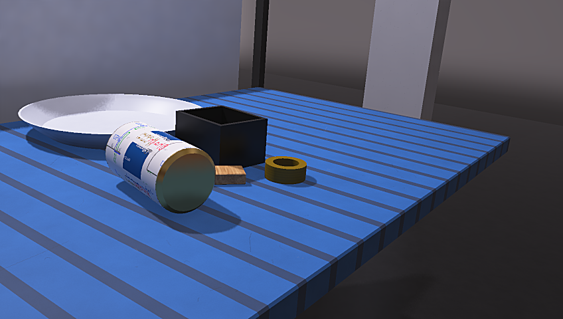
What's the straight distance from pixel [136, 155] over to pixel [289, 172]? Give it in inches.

7in

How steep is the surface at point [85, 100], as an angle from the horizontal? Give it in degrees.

44°

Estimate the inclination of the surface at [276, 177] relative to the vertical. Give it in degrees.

0°

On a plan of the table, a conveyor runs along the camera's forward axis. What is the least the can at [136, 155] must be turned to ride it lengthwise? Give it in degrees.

42°

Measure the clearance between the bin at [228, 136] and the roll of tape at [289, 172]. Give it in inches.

1in

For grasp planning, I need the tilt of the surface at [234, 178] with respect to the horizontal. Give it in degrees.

90°

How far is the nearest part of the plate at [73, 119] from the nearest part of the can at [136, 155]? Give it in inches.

3in

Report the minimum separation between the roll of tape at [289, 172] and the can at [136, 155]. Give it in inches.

4in

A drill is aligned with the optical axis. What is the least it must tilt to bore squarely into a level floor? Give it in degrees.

73°

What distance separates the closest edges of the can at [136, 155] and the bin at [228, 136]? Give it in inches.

2in

